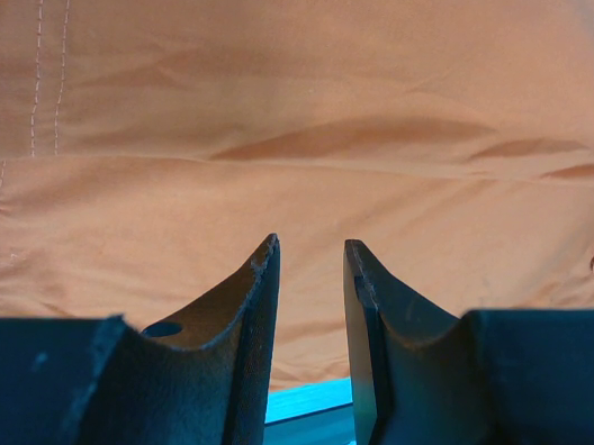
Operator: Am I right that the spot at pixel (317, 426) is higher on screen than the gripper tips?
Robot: No
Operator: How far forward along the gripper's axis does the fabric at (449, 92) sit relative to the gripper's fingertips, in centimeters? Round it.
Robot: 7 cm
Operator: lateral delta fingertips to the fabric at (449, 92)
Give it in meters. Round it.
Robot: Right 0.06 m
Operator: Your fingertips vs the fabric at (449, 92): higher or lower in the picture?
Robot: Lower
